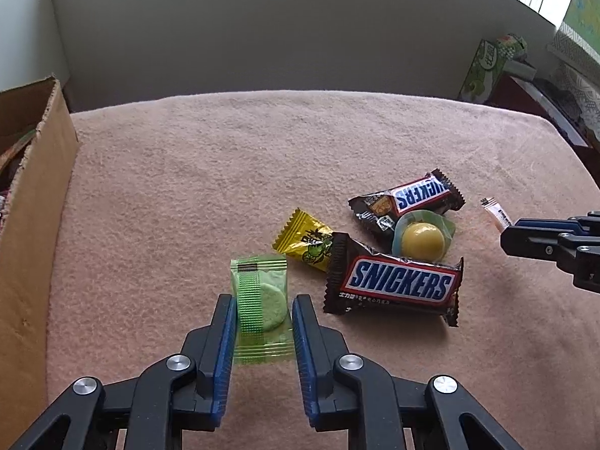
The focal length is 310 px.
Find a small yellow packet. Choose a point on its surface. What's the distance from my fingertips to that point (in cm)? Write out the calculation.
Where the fingertips would meet: at (264, 304), depth ~ 13.1 cm
Small yellow packet: at (305, 237), depth ~ 17.0 cm
Ahead = object depth - fingertip depth = 17.0 - 13.1 = 3.9 cm
Right of the fingertips ~ 2.3 cm
Down from the fingertips ~ -2.7 cm
Distance = sqrt(ahead**2 + right**2 + down**2) = sqrt(3.9**2 + 2.3**2 + (-2.7)**2) = 5.3 cm
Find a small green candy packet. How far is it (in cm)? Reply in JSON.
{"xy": [257, 279], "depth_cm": 12.7}
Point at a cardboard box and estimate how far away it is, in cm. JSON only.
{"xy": [16, 315], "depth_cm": 9.8}
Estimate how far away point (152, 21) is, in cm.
52.0
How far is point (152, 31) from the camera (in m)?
0.54
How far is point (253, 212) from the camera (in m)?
0.19
